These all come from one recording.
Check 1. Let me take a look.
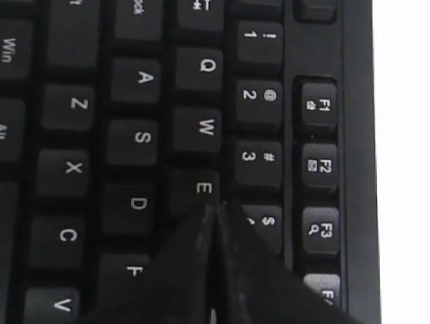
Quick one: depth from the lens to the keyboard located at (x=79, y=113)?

13.3 cm

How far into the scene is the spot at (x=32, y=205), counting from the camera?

13.1 cm

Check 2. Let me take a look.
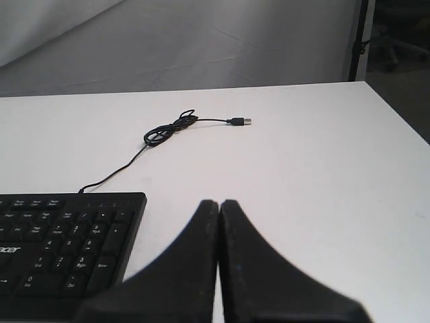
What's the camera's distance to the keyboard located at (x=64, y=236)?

32.9 cm

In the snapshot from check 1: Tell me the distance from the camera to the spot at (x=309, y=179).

13.8 cm

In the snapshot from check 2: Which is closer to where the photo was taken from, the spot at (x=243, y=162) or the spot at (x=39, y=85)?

the spot at (x=243, y=162)

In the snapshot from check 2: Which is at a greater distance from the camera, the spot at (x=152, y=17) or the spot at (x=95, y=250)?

the spot at (x=152, y=17)

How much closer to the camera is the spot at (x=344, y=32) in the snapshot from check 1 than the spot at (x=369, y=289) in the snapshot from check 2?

14.1 cm

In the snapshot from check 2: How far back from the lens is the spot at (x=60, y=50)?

110.8 cm

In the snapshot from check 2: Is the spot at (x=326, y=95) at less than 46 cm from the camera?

nope

